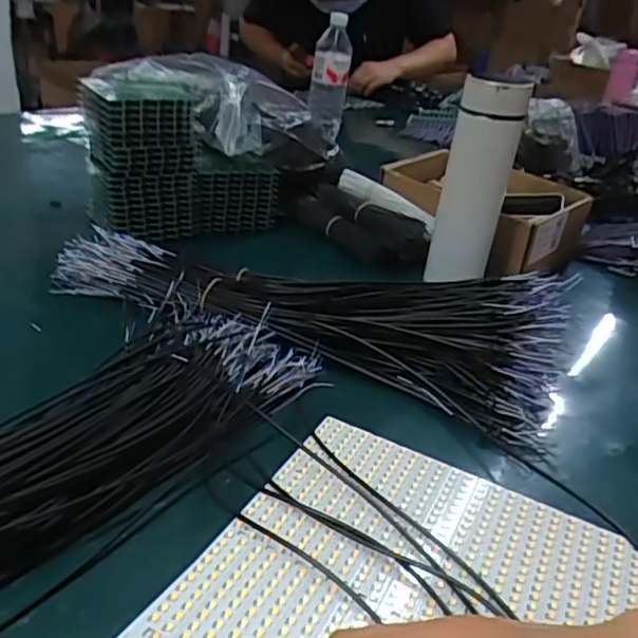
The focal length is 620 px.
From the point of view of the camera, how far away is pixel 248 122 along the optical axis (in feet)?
2.445

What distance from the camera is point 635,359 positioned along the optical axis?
2.038 ft

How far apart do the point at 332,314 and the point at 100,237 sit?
0.261m

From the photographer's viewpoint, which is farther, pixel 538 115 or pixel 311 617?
pixel 538 115

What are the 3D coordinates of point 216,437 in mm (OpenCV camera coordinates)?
(-71, 82, 427)

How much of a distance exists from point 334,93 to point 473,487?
46.43 inches

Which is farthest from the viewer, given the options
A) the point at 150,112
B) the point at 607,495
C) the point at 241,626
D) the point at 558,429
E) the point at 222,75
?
the point at 222,75

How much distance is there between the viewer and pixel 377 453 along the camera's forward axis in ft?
1.325

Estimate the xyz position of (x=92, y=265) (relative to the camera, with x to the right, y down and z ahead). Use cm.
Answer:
(-21.9, -5.1, 60.0)

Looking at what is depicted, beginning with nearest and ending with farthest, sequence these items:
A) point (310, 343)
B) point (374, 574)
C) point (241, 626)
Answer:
1. point (241, 626)
2. point (374, 574)
3. point (310, 343)

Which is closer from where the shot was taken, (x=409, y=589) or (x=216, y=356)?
(x=409, y=589)

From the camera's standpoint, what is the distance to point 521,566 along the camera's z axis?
33.7 cm

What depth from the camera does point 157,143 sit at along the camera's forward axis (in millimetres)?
693

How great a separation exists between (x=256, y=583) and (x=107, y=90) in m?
0.610

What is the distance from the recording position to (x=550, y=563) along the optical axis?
34.0 cm

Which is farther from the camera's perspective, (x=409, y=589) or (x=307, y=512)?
(x=307, y=512)

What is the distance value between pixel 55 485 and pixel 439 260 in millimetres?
556

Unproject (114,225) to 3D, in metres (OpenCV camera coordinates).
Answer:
(-0.233, -0.107, 0.710)

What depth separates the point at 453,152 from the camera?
2.204 ft

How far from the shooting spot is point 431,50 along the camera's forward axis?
2.127m

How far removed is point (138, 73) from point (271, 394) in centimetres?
46.4

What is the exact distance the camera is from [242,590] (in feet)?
0.998

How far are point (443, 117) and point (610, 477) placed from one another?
4.262 feet
